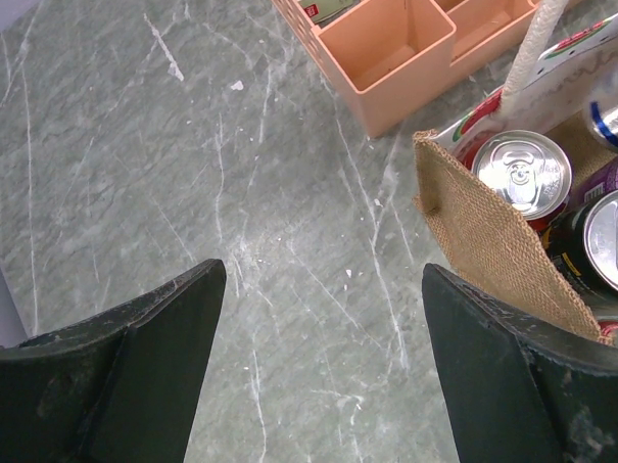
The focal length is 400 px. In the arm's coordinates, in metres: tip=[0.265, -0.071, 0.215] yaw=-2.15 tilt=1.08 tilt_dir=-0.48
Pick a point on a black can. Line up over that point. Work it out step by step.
Black can: at (605, 233)
Going straight down, the gripper lands at: (376, 288)
Error right in the image ≈ 0.120 m
Error up in the image ≈ 0.020 m
Image right, in the arm's axes = (cos(yaw), sin(yaw)) = (cos(-2.15), sin(-2.15)) = (-0.547, -0.837)
Image up, in the arm's axes = (-sin(yaw), cos(yaw)) = (0.837, -0.547)
Move = error right × image right + error up × image up = 0.120 × (-0.547, -0.837) + 0.020 × (0.837, -0.547) = (-0.049, -0.111) m
New position = tip + move = (0.265, -0.071) + (-0.049, -0.111) = (0.216, -0.182) m
Length of the move = √((-0.049)² + (-0.111)²) = 0.121 m
Lined up before moving (within 0.02 m)? 0.121 ≥ 0.02, so no
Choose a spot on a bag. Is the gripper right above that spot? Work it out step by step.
Bag: at (493, 248)
Going straight down, the gripper lands at: (376, 288)
Error right in the image ≈ 0.077 m
Error up in the image ≈ 0.018 m
Image right, in the arm's axes = (cos(yaw), sin(yaw)) = (cos(-2.15), sin(-2.15)) = (-0.547, -0.837)
Image up, in the arm's axes = (-sin(yaw), cos(yaw)) = (0.837, -0.547)
Move = error right × image right + error up × image up = 0.077 × (-0.547, -0.837) + 0.018 × (0.837, -0.547) = (-0.027, -0.074) m
New position = tip + move = (0.265, -0.071) + (-0.027, -0.074) = (0.238, -0.145) m
Length of the move = √((-0.027)² + (-0.074)²) = 0.079 m
Lined up (within 0.02 m)? 0.079 ≥ 0.02, so no
